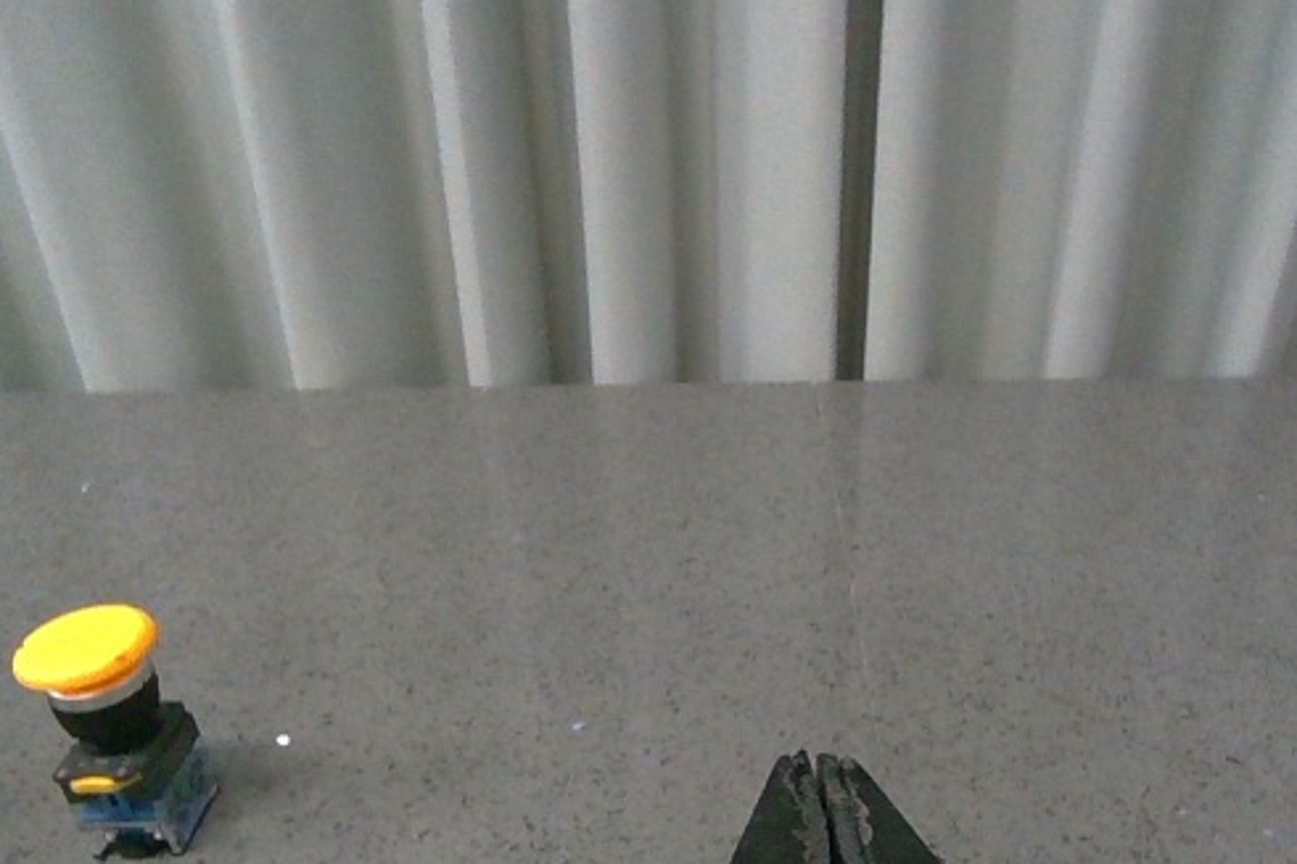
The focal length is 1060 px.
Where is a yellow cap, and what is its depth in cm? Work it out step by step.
Location: (85, 651)
Endpoints: (17, 649), (149, 649)
Size in the image = 149 - 17 = 132 px
Actual size ≈ 3.7 cm
Distance from the camera = focal length · actual size / size in the image = 1060 · 3.7 / 132 = 29.7 cm
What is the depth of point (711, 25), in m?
0.60
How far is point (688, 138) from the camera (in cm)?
63.6
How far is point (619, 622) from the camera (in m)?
0.45
